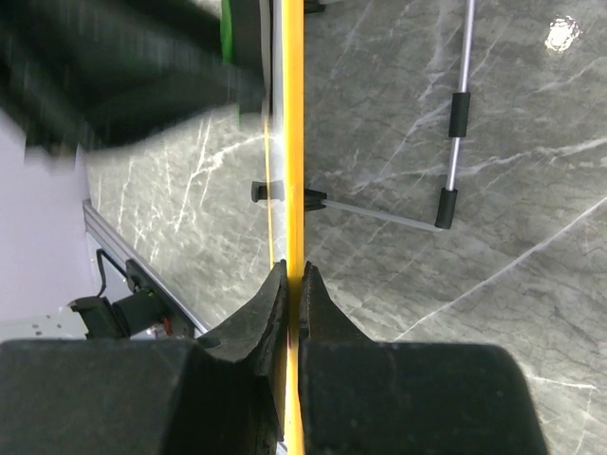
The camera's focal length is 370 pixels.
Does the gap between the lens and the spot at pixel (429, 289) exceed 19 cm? yes
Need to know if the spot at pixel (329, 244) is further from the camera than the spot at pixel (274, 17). yes
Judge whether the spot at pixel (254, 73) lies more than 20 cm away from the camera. no
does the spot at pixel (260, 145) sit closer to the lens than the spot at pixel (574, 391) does no
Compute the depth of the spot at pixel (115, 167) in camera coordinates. Looks like 59.9 cm.
